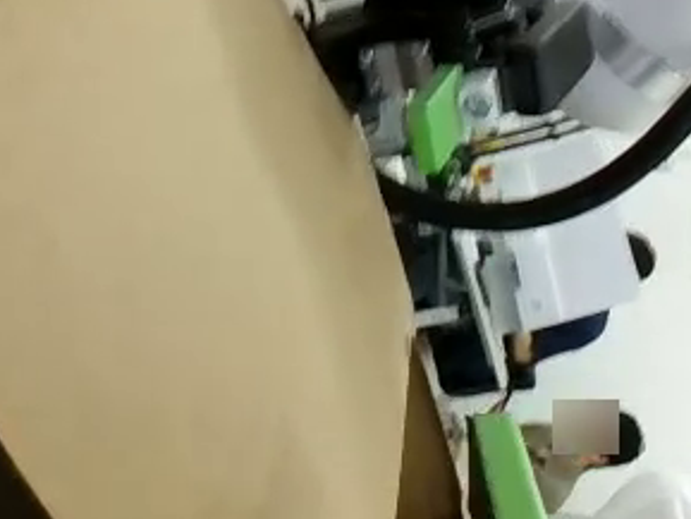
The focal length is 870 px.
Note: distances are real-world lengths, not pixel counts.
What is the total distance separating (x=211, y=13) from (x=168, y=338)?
10.3 cm

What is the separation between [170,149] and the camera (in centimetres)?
16.2

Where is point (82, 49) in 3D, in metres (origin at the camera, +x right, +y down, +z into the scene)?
(-0.044, -0.035, 0.138)

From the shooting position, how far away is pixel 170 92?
0.170m

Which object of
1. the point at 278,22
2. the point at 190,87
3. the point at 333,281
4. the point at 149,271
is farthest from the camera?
the point at 278,22

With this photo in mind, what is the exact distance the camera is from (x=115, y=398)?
0.119m

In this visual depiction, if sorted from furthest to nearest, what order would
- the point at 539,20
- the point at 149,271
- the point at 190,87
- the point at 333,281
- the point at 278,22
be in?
the point at 539,20 → the point at 278,22 → the point at 333,281 → the point at 190,87 → the point at 149,271

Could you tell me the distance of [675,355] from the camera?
3.622 metres

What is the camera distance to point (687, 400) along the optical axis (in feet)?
11.326

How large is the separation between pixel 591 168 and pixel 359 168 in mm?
2471

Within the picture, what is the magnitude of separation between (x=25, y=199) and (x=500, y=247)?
100.90 inches

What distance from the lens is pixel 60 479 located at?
10.1 centimetres

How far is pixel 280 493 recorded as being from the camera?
16.6 centimetres

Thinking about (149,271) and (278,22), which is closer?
(149,271)

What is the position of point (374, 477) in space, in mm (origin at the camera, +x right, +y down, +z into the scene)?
(8, 59, 229)

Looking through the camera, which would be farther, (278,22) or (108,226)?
(278,22)

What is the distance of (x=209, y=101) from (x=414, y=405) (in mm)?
203

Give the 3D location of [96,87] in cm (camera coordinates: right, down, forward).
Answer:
(-4.2, -2.9, 14.0)

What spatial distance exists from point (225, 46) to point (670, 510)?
2.605 ft

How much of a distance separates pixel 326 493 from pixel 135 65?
10.2cm

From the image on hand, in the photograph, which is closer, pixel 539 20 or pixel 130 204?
pixel 130 204

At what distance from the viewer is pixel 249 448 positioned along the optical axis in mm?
160

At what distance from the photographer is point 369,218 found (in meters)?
0.315
